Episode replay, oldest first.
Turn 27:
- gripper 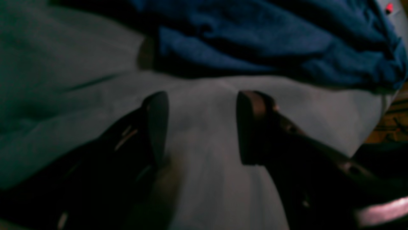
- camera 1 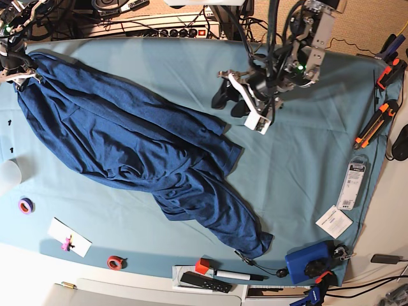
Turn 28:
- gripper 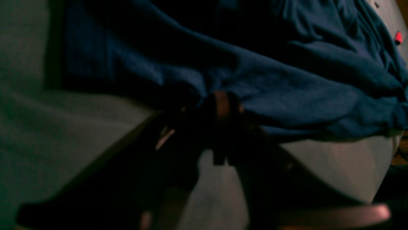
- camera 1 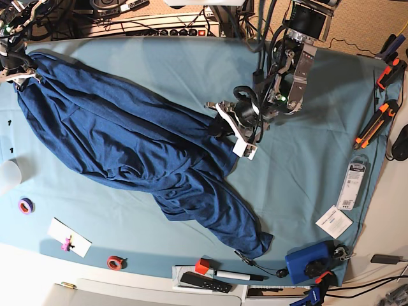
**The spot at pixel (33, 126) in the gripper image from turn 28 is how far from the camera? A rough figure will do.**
8 cm

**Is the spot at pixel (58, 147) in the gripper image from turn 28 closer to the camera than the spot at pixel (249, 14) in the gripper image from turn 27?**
yes

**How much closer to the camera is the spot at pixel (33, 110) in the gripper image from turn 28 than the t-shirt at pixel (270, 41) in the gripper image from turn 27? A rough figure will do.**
10 cm

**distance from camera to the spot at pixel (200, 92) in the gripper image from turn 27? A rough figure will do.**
15 cm

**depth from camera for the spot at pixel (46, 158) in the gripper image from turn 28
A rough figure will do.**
8 cm

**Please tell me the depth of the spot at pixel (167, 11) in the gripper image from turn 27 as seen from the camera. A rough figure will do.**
14 cm

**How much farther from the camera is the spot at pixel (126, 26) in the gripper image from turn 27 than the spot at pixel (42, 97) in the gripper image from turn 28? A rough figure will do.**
5 cm

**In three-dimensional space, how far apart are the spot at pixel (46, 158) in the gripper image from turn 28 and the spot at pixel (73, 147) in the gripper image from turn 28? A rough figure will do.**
1 cm

